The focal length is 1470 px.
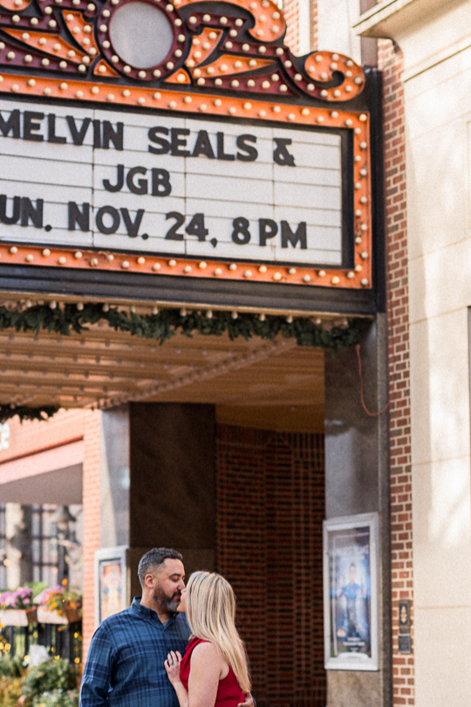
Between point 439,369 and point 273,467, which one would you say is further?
point 273,467

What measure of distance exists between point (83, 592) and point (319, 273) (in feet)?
26.2

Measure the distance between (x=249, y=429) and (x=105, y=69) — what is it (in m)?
7.82

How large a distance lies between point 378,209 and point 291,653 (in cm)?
780

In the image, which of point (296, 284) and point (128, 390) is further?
point (128, 390)

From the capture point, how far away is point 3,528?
45.1 metres

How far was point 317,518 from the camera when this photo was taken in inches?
731

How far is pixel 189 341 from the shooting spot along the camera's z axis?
13490 mm

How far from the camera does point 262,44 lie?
11835 mm

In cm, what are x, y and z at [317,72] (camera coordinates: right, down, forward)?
(66, -227, 1201)

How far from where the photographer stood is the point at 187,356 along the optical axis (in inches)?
561

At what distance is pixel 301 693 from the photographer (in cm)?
1817

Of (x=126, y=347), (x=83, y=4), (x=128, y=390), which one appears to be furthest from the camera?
(x=128, y=390)

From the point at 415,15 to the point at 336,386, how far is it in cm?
309

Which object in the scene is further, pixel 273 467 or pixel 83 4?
pixel 273 467

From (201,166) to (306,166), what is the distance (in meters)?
0.99

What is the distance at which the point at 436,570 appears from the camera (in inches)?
442

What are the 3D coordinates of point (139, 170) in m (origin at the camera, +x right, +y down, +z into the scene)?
(-0.73, -1.38, 11.14)

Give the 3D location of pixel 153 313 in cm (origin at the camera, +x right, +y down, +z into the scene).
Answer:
(-65, -31, 1157)

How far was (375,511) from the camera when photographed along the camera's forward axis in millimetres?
11915

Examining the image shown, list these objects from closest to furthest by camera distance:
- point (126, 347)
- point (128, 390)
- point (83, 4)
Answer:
1. point (83, 4)
2. point (126, 347)
3. point (128, 390)

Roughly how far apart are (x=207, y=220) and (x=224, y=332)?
1121mm

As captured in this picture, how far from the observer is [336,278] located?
1188cm
